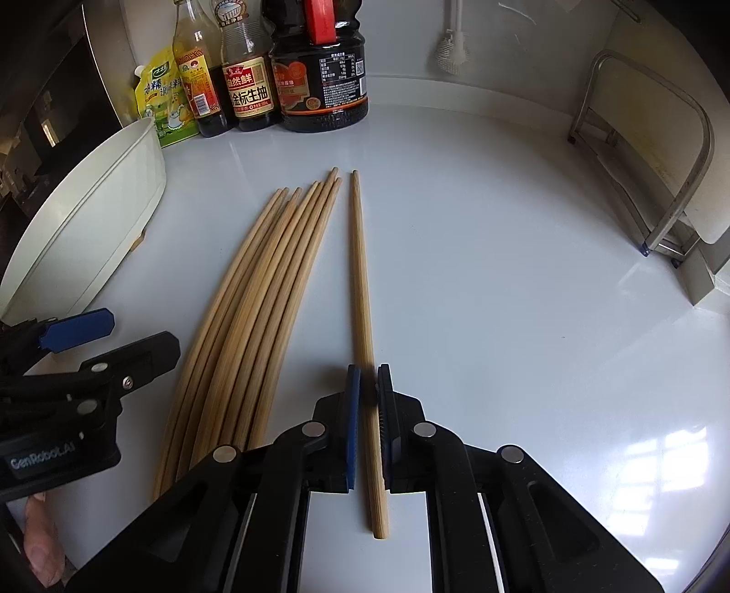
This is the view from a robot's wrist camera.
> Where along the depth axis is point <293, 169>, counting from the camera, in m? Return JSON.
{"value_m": 0.219}
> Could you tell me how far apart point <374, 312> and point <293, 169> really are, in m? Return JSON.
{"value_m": 0.160}
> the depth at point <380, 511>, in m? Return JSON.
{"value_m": 0.098}
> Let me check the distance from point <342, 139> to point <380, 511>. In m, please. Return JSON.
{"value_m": 0.298}
